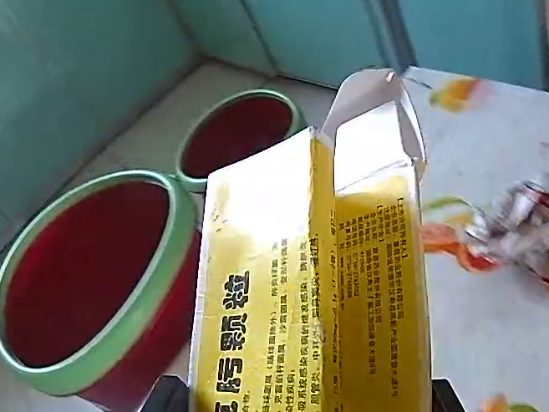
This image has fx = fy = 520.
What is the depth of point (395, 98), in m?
0.13
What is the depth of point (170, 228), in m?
0.43
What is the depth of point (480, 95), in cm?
45.1
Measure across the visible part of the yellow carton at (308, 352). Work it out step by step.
Actual span ≈ 5.3 cm
Opposite edges: (191, 349), (428, 357)
Apparent span = √((428 − 191)² + (357 − 349)²) = 237 px
